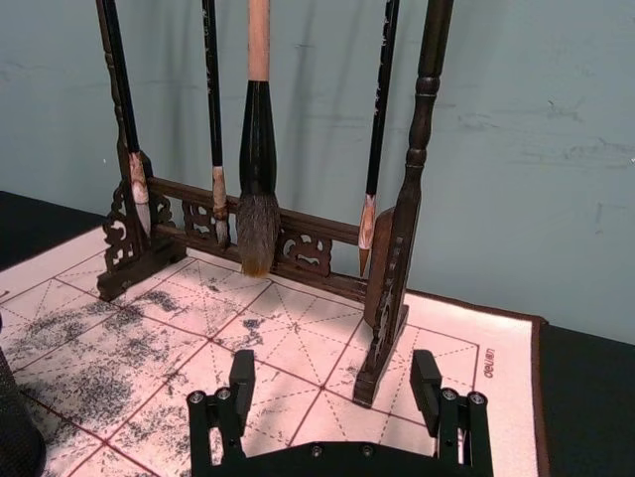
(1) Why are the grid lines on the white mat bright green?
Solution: The grid lines on the mat are actually dark red, not green.
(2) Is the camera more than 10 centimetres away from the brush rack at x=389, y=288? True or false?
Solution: true
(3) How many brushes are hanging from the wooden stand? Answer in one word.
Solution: Four
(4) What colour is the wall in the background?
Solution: Pale blue-green
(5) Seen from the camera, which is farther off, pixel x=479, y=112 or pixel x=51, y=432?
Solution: pixel x=479, y=112
